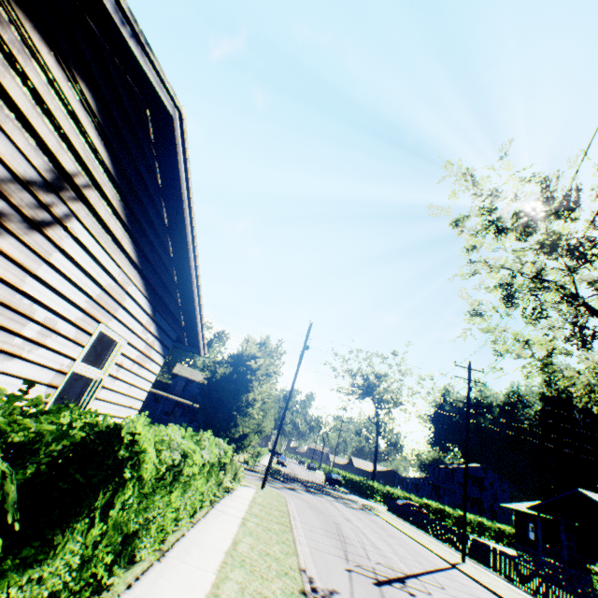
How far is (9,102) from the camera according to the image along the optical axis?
2986 mm

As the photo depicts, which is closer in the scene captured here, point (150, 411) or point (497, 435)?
point (150, 411)

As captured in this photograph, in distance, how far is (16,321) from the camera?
3.71m

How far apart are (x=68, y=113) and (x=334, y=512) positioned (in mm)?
23698

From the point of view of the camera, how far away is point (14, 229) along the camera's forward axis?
3377mm

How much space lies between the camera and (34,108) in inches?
127

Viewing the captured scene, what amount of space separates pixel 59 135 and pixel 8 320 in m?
2.31

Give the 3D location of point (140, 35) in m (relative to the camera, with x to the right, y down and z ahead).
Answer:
(-1.87, -3.12, 3.53)

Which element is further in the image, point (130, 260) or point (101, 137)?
point (130, 260)

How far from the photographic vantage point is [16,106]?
305 cm

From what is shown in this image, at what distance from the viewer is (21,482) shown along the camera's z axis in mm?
2340

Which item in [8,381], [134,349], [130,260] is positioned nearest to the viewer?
[8,381]

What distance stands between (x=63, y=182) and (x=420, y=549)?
22860 millimetres

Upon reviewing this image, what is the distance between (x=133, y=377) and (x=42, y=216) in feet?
13.8

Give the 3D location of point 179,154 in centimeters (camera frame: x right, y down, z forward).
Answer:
(-204, -248, 513)

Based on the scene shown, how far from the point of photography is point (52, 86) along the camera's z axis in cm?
333

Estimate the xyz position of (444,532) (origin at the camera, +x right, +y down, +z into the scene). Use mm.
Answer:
(10987, 17628, 22609)

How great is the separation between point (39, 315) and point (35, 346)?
445 millimetres

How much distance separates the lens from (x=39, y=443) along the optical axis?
8.30 ft

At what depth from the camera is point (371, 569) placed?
1015 centimetres

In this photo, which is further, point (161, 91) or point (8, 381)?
point (161, 91)

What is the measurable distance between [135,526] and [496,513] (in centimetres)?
7436

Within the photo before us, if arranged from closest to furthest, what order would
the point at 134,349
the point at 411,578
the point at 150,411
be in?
the point at 134,349, the point at 411,578, the point at 150,411
